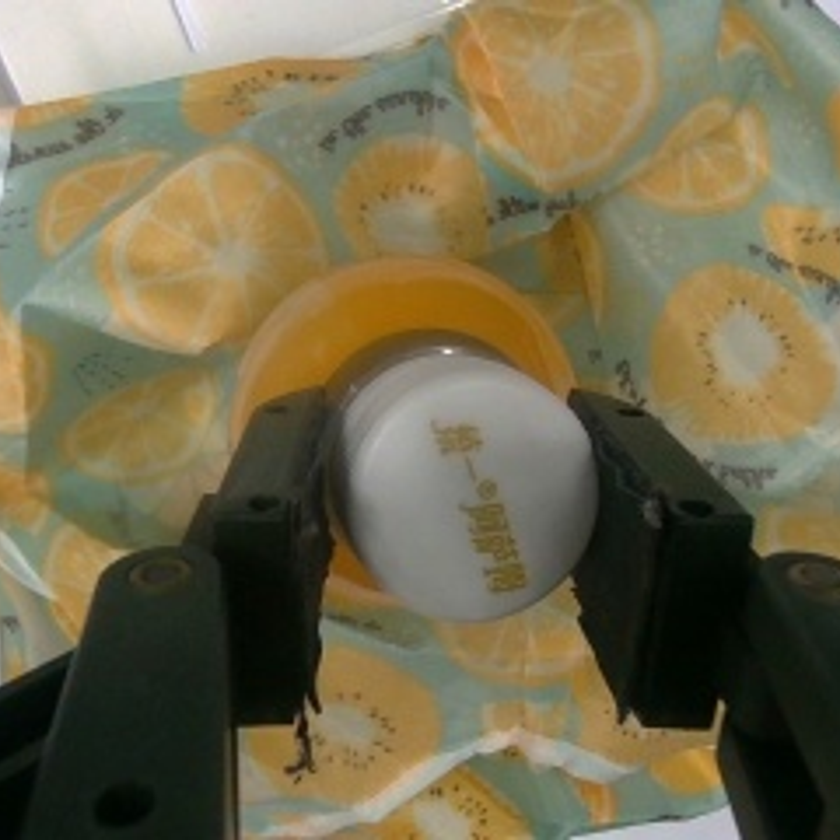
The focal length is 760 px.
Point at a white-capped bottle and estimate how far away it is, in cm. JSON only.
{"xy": [467, 502], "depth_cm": 8.9}
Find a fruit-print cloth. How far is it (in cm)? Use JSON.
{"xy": [747, 330], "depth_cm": 19.1}
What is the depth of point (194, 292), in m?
0.153
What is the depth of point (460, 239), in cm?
18.7
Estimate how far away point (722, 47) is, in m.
0.184
